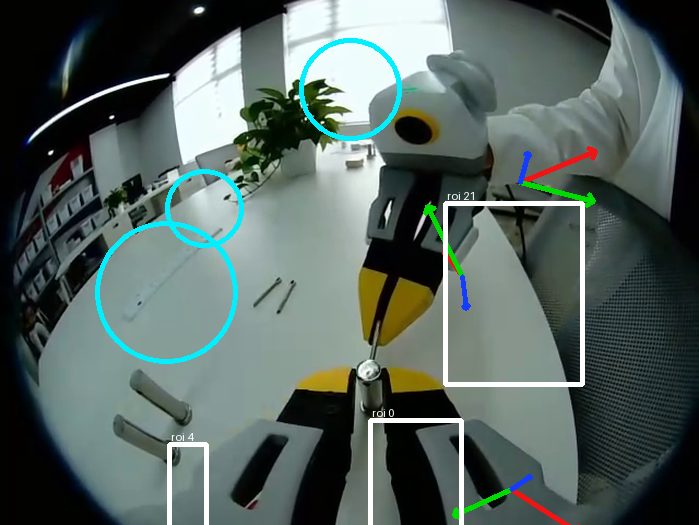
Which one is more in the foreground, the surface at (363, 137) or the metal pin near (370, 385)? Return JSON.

{"answer": "metal pin near (370, 385)"}

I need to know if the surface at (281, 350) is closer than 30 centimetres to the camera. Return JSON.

{"answer": true}

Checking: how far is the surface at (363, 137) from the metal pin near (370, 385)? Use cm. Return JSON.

{"answer_cm": 242.7}

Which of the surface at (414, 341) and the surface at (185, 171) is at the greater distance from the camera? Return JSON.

{"answer": "surface at (185, 171)"}

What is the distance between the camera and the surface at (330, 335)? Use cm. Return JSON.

{"answer_cm": 21.1}

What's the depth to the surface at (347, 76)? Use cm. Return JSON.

{"answer_cm": 174.2}

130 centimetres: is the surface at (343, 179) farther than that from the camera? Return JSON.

{"answer": false}

